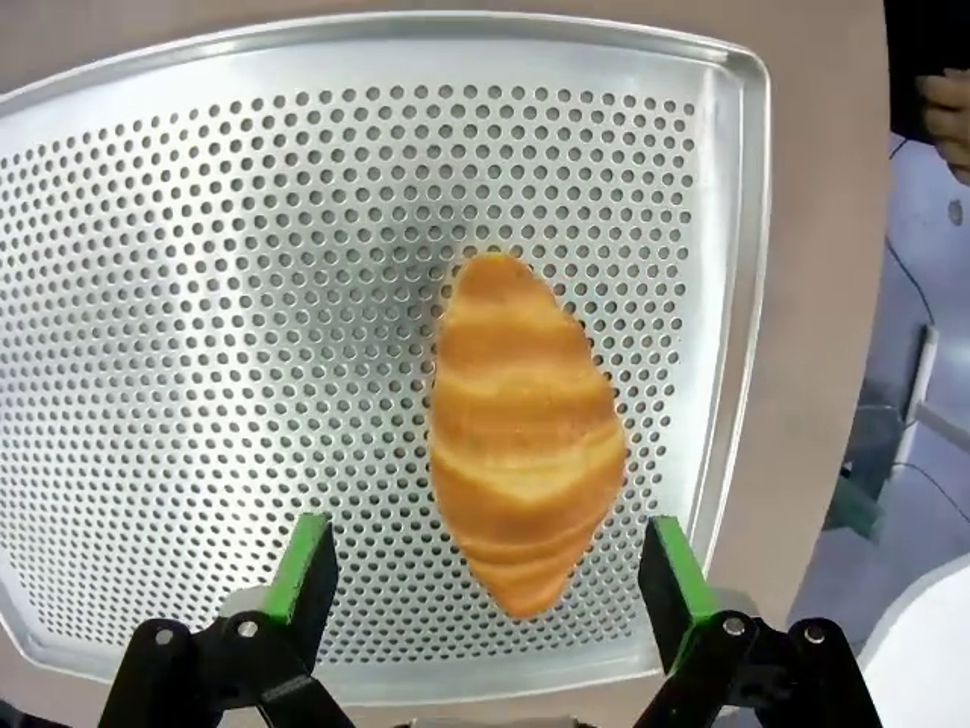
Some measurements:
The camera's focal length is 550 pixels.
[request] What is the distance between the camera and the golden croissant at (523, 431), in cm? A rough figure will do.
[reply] 16
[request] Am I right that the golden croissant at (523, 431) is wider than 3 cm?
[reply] Yes
